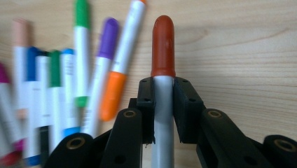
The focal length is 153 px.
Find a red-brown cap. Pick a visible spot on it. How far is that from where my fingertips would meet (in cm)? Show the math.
Where the fingertips would meet: at (160, 92), depth ≈ 11.2 cm
Red-brown cap: at (162, 45), depth ≈ 10.4 cm
Forward = object depth − fingertip depth = 10.4 − 11.2 = -0.8 cm
Right of the fingertips ≈ 0.1 cm
Down from the fingertips ≈ -3.3 cm
Total distance = √(forward² + right² + down²) = √((-0.8)² + 0.1² + (-3.3)²) = 3.4 cm
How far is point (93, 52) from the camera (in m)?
0.177
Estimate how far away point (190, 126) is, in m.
0.078
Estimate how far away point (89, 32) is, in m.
0.183
